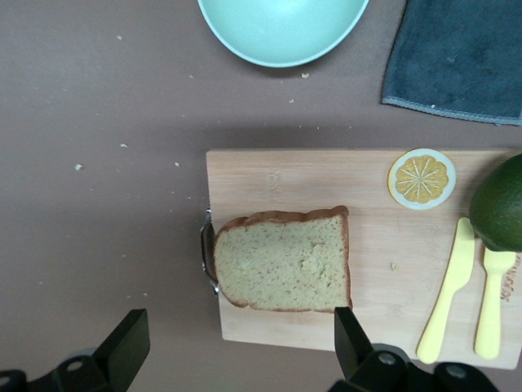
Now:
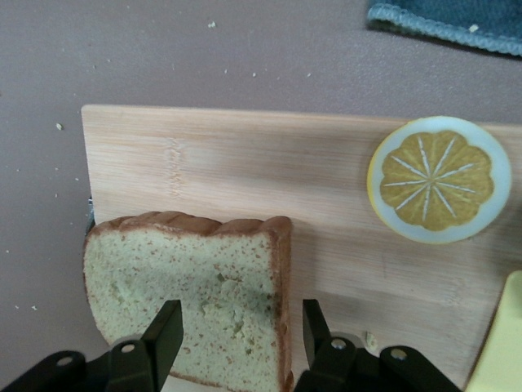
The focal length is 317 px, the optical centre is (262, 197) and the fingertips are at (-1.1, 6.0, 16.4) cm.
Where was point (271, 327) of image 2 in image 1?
[342, 267]
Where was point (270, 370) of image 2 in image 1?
[341, 292]
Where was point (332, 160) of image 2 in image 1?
[368, 173]
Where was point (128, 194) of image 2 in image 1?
[239, 204]
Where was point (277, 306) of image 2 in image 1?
[346, 254]
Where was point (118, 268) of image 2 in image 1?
[241, 249]
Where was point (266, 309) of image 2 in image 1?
[339, 257]
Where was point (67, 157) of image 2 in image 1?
[182, 184]
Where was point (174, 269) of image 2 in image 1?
[282, 243]
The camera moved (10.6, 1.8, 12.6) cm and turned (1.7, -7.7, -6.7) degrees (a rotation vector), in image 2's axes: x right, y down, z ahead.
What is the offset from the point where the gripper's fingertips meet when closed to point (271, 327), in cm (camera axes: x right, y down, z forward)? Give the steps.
Same point in image 1: (342, 267)
Lens distortion: small
Corrected for the turn = (342, 267) rotated by (-1.7, 7.7, 6.7) degrees = (380, 292)
Parallax in x = 380 - 271 = 109 px
Pixels from centre = 380 - 262 = 118 px
Depth = (focal length · move right - pixels from centre · move ahead) / parallax = (317 · 10.6 - 118 · 12.6) / 109 = (3360.2 - 1486.8) / 109 = 1873.4 / 109 = 17.2 cm
Right of the camera = (x - centre x) · depth / focal length = (271 - 262) · 17.2 / 317 = 0.5 cm
Down from the camera = (y - centre y) · depth / focal length = (327 - 197) · 17.2 / 317 = 7.1 cm
From the fingertips = (right, down, depth) - fingertips = (0.5, 7.1, 17.2) - (-1.1, 6.0, 16.4) = (1.6, 1.1, 0.8) cm
Would closing now pinch that exact spot? maybe
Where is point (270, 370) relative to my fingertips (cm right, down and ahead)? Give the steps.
Same point in image 1: (341, 292)
Lens distortion: small
Corrected for the turn = (341, 292) rotated by (-1.7, 7.7, 6.7) degrees = (376, 318)
Parallax in x = 376 - 270 = 106 px
Pixels from centre = 376 - 262 = 114 px
Depth = (focal length · move right - pixels from centre · move ahead) / parallax = (317 · 10.6 - 114 · 12.6) / 106 = (3360.2 - 1436.4) / 106 = 1923.8 / 106 = 18.1 cm
Right of the camera = (x - centre x) · depth / focal length = (270 - 262) · 18.1 / 317 = 0.5 cm
Down from the camera = (y - centre y) · depth / focal length = (370 - 197) · 18.1 / 317 = 9.9 cm
From the fingertips = (right, down, depth) - fingertips = (0.5, 9.9, 18.1) - (-1.1, 6.0, 16.4) = (1.6, 3.9, 1.7) cm
Would closing now pinch that exact spot? no
